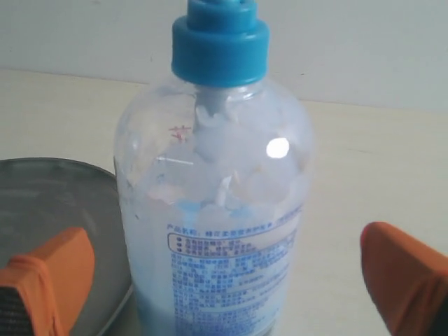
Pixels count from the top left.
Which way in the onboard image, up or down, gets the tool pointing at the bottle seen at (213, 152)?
up
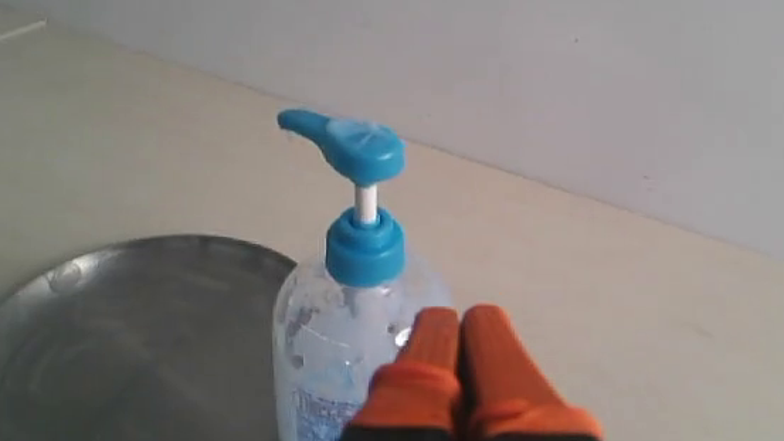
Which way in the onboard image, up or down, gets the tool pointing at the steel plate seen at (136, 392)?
down
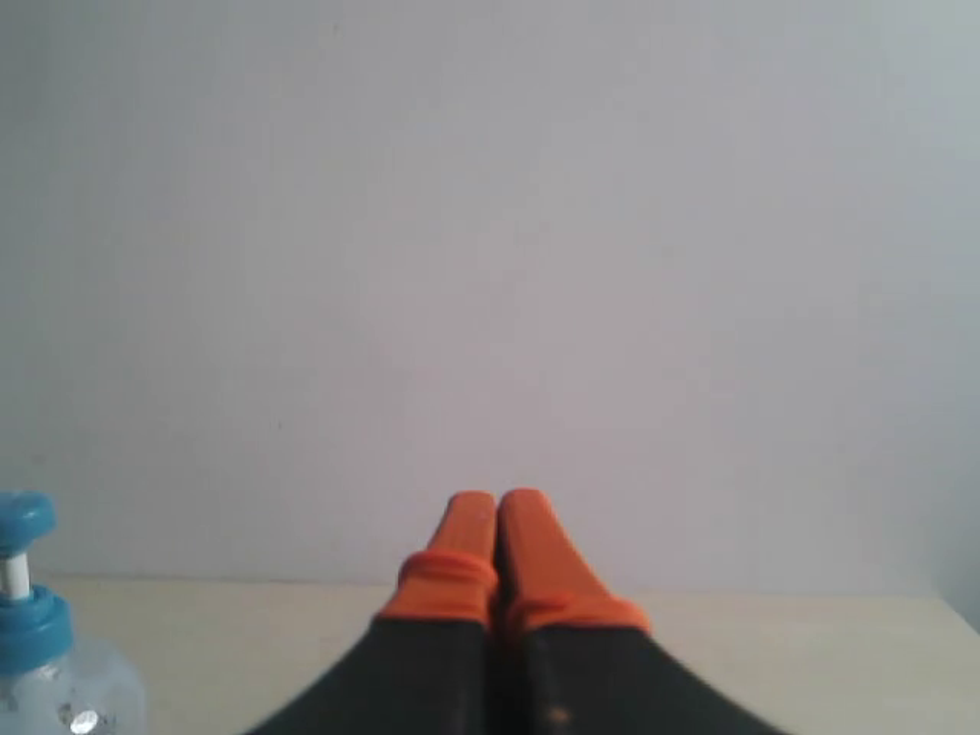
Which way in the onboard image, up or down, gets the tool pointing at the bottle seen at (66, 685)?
down
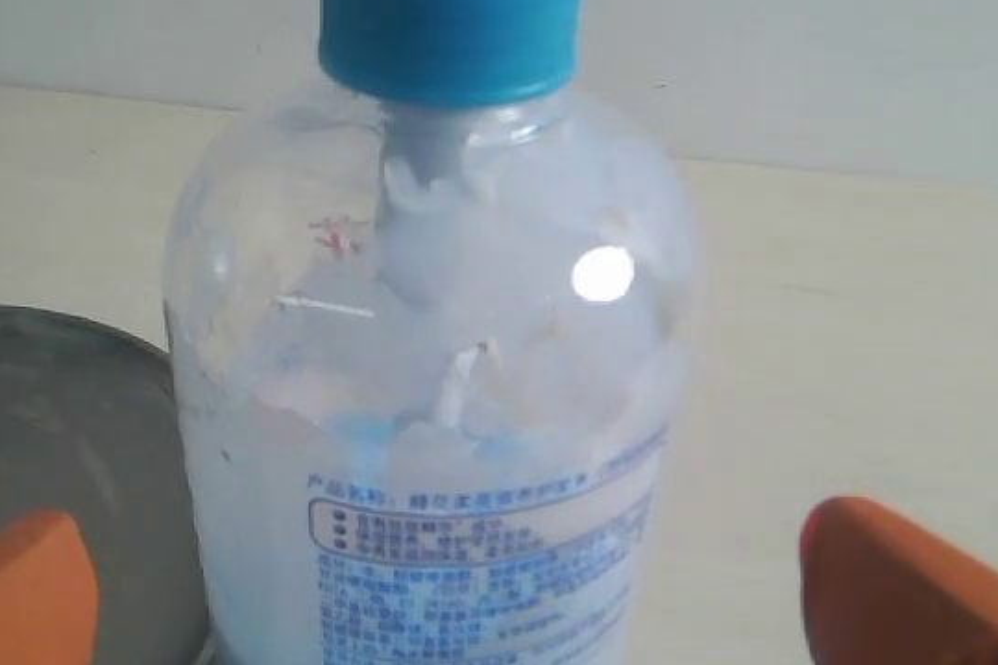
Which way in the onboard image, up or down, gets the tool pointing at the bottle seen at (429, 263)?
up
